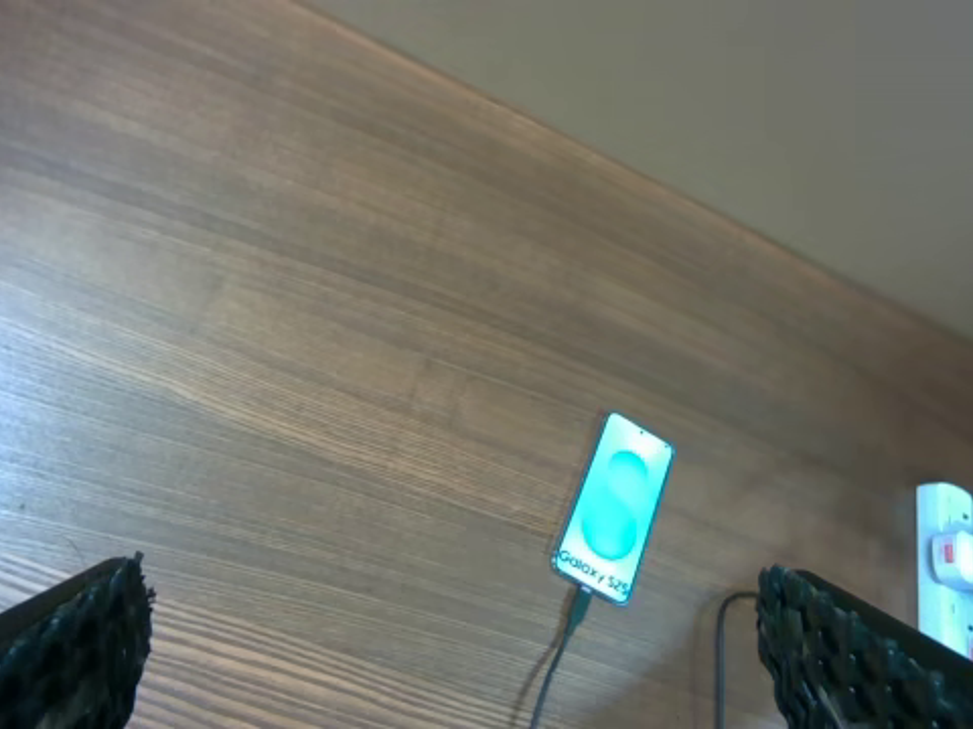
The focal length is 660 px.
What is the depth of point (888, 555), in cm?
63.0
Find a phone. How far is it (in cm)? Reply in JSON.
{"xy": [599, 553], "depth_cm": 52.1}
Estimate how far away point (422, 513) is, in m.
0.486
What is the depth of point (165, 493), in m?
0.431
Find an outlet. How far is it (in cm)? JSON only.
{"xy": [949, 608], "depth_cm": 60.5}
